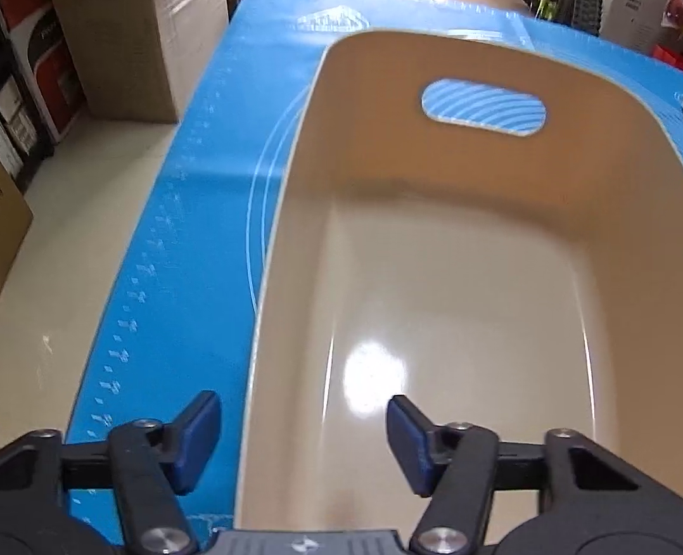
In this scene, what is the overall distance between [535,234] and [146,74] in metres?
0.894

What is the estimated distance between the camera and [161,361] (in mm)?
249

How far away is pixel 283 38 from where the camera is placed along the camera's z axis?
42.8 cm

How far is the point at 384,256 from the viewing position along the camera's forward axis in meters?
0.294

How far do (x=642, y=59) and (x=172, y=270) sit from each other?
638mm

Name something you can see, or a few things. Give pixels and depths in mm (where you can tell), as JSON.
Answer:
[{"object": "blue mat", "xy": [192, 206], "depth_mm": 309}, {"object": "beige plastic bin", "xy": [293, 231]}]

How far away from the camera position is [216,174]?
32.6 cm

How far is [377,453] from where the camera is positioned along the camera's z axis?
230mm

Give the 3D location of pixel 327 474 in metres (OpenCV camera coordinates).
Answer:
(-0.006, 0.098, 0.222)

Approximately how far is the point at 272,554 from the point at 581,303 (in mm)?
286

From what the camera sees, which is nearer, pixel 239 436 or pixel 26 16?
pixel 239 436

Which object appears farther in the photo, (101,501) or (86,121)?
(86,121)

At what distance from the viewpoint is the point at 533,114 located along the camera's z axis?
39.4 cm

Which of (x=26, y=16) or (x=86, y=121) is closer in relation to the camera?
(x=26, y=16)

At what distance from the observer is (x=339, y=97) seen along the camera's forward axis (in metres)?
0.248

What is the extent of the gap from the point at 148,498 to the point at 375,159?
0.266 metres

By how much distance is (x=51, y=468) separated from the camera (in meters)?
0.070

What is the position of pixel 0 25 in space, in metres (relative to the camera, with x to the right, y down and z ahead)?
(-0.651, -0.504, 0.644)
